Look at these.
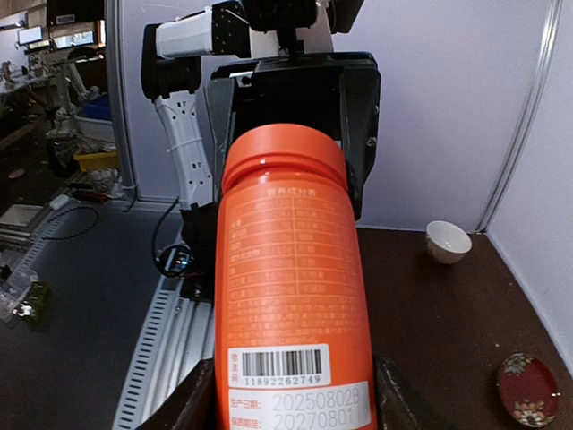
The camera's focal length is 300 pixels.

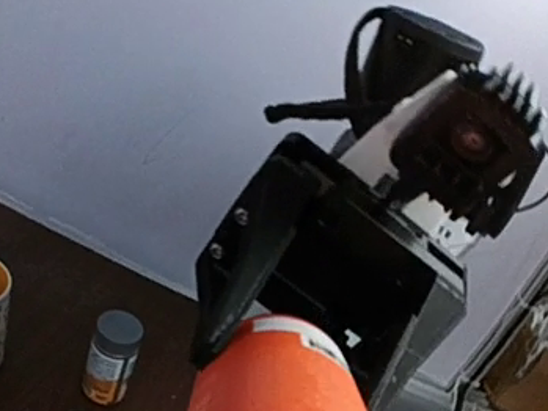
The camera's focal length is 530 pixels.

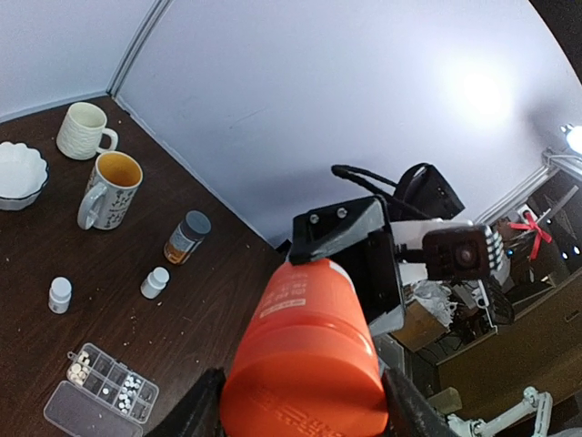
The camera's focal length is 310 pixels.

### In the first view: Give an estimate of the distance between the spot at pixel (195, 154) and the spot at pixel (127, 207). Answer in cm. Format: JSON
{"value_cm": 36.1}

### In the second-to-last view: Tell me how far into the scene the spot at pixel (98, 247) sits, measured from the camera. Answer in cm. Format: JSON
{"value_cm": 87.8}

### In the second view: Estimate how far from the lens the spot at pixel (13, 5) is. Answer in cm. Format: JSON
{"value_cm": 76.6}

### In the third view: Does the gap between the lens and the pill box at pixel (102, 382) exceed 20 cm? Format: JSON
{"value": true}

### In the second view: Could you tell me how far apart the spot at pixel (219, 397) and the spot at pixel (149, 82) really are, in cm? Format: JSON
{"value_cm": 71.8}

